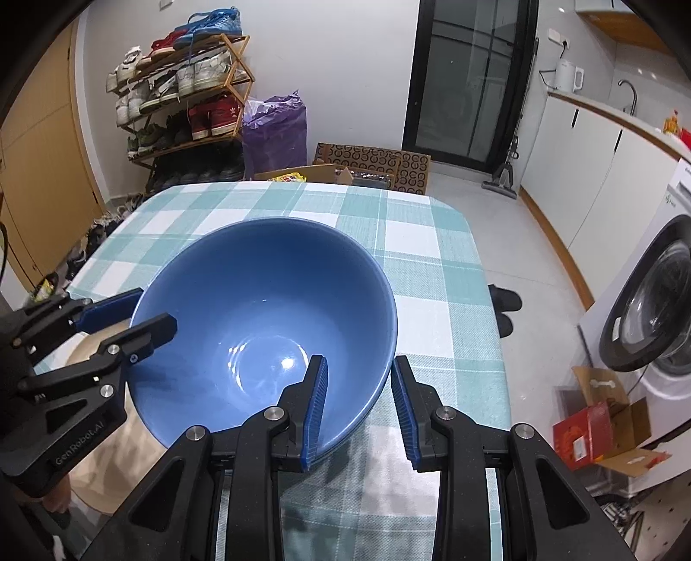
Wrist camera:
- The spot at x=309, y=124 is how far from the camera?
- 94.6 cm
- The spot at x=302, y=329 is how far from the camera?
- 20.4 cm
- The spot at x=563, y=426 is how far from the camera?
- 52.8 cm
